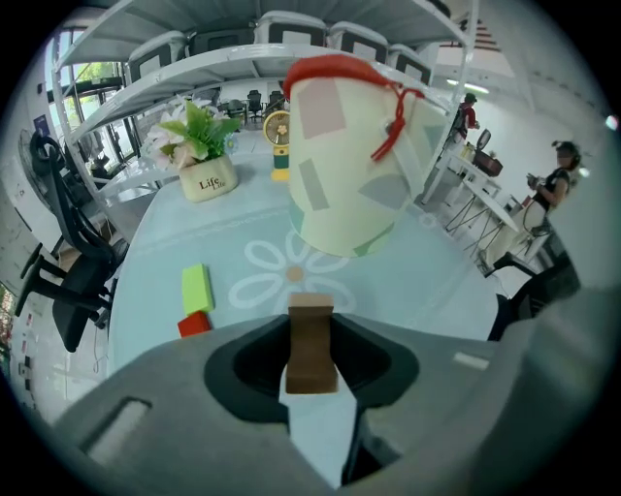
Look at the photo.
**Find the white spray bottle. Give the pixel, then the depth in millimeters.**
I'd need a view that shows the white spray bottle, and this one doesn't.

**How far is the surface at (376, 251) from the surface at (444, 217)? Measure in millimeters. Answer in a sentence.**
Measured in 3D, the distance from the surface at (376, 251) to the surface at (444, 217) is 2179 millimeters.

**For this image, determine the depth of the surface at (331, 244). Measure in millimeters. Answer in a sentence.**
The scene depth at the surface at (331, 244) is 187 millimeters.

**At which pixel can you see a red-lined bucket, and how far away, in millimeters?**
(348, 164), 110 millimeters

